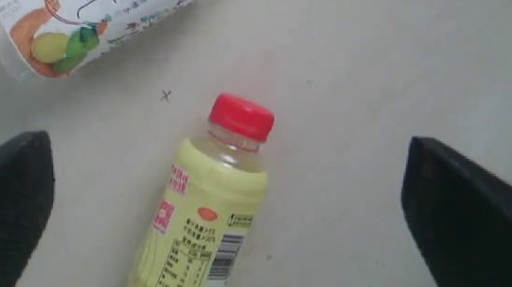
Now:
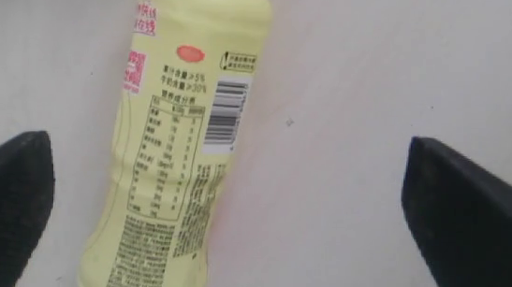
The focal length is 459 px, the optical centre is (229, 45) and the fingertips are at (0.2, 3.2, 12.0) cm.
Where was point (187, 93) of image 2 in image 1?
[201, 242]
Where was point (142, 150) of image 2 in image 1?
[161, 279]
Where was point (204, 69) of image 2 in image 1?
[215, 226]
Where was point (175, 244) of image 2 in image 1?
out of view
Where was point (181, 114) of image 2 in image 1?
[195, 257]
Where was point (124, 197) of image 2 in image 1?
out of view
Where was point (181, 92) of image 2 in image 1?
[197, 241]
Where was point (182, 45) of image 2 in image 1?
[202, 207]
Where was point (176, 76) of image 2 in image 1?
[195, 228]
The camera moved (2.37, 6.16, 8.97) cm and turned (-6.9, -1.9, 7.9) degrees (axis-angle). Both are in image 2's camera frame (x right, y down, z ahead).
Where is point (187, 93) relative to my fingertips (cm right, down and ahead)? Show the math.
In image 1: (201, 242)
Lens distortion: small
Without the rotation = (201, 242) rotated by (6.9, 1.9, -7.9) degrees = (240, 180)
Shift in y = 180 - 93 = 87 px
Pixels from centre = 180 - 45 = 135 px
Depth = (focal length * move down - pixels from centre * move ahead) / shift = (459 * 6.16 - 135 * 8.97) / 87 = (2827.44 - 1210.95) / 87 = 1616.49 / 87 = 18.6 cm
Right of the camera = (x - centre x) * depth / focal length = (187 - 229) * 18.6 / 459 = -1.7 cm
Down from the camera = (y - centre y) * depth / focal length = (93 - 45) * 18.6 / 459 = 1.9 cm
From the fingertips = (right, down, depth) - fingertips = (-1.7, 1.9, 18.6) - (0.2, 3.2, 12.0) = (-1.9, -1.3, 6.6) cm
Between the fingers? no
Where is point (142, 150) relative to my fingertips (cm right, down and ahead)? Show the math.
In image 1: (161, 279)
Lens distortion: small
Without the rotation = (161, 279) rotated by (6.9, 1.9, -7.9) degrees = (207, 218)
Shift in y = 218 - 150 = 68 px
Pixels from centre = 218 - 45 = 173 px
Depth = (focal length * move down - pixels from centre * move ahead) / shift = (459 * 6.16 - 173 * 8.97) / 68 = (2827.44 - 1551.81) / 68 = 1275.63 / 68 = 18.8 cm
Right of the camera = (x - centre x) * depth / focal length = (142 - 229) * 18.8 / 459 = -3.6 cm
Down from the camera = (y - centre y) * depth / focal length = (150 - 45) * 18.8 / 459 = 4.3 cm
From the fingertips = (right, down, depth) - fingertips = (-3.6, 4.3, 18.8) - (0.2, 3.2, 12.0) = (-3.8, 1.1, 6.8) cm
Between the fingers? no
